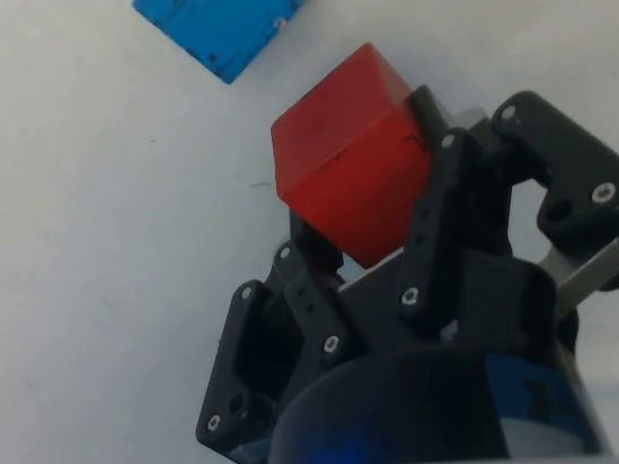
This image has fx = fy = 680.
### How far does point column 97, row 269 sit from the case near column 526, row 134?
Case not visible

### Where in the image do you see a blue cube, and how far from the camera (in cm)?
column 221, row 14, 26.9 cm

